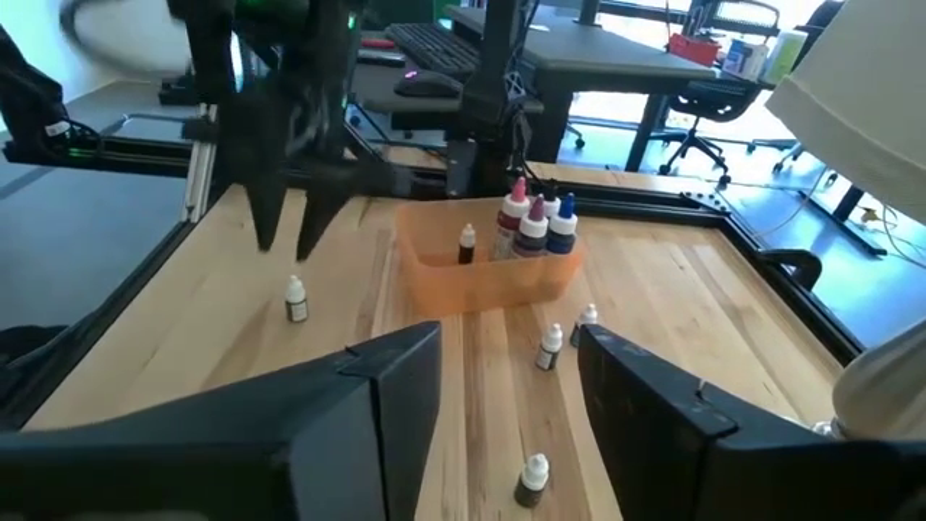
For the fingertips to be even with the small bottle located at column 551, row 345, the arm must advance 27 centimetres.
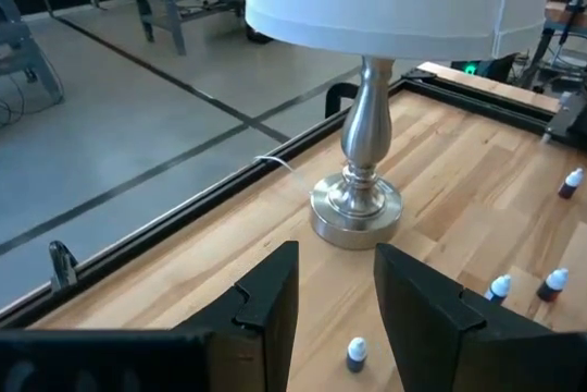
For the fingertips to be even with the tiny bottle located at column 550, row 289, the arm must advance 25 centimetres.
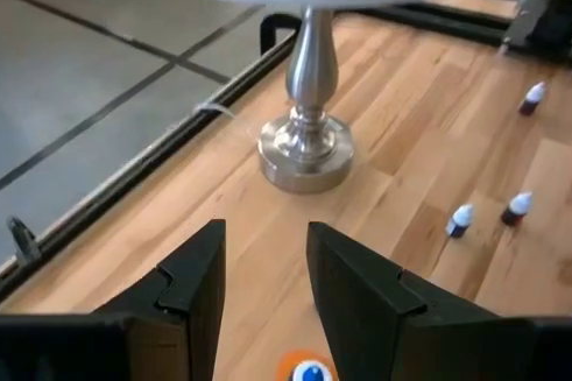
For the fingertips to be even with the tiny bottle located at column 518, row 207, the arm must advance 28 centimetres.
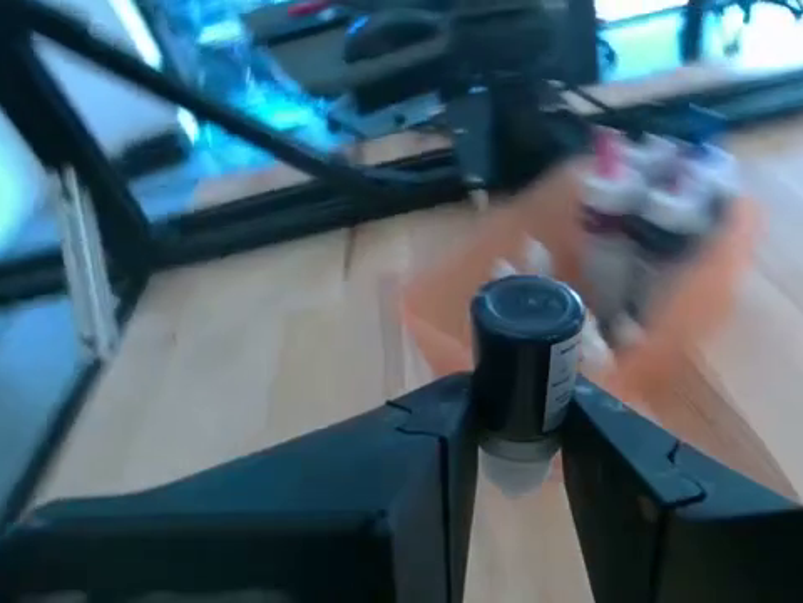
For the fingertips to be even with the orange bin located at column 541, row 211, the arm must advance 23 centimetres.
